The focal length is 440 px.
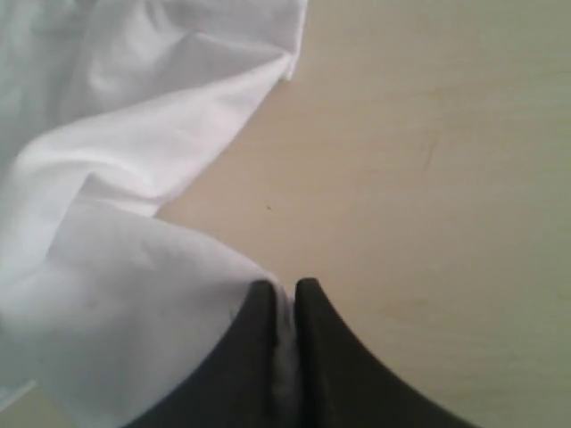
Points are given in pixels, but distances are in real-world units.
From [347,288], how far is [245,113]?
0.345 ft

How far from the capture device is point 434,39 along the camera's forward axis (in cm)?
21.4

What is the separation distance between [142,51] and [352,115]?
0.373ft

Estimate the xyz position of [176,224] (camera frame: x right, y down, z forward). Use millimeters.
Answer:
(-59, 17, 240)

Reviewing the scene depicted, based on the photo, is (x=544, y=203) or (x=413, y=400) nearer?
(x=413, y=400)

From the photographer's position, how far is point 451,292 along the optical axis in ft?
0.723

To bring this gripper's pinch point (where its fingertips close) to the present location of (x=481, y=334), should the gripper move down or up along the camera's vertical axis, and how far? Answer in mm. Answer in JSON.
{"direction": "down", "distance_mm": 36}

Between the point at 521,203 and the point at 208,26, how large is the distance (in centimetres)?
17.8

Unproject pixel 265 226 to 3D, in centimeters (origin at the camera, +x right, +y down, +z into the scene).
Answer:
(-1.0, 1.8, 23.4)

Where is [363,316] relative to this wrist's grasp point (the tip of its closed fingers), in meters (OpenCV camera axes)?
(0.040, 0.030, 0.108)

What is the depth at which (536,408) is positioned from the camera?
0.713 ft

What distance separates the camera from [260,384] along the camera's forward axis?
2.79 inches

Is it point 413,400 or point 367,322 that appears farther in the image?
point 367,322

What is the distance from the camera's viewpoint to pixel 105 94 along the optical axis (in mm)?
232

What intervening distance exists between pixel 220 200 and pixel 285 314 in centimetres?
13.8

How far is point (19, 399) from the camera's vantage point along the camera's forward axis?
262mm

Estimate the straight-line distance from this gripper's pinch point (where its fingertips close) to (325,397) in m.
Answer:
0.053

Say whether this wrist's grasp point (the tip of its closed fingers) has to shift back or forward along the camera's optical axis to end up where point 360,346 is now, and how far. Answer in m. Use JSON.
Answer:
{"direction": "back", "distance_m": 0.035}

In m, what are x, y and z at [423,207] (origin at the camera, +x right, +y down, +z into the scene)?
(0.070, 0.007, 0.220)

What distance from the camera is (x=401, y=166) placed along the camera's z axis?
0.221 meters

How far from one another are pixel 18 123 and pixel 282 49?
154 millimetres

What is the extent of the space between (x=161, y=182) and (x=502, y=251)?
0.175 m

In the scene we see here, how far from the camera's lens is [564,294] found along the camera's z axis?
21.2 cm

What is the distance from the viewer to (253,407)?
64 millimetres
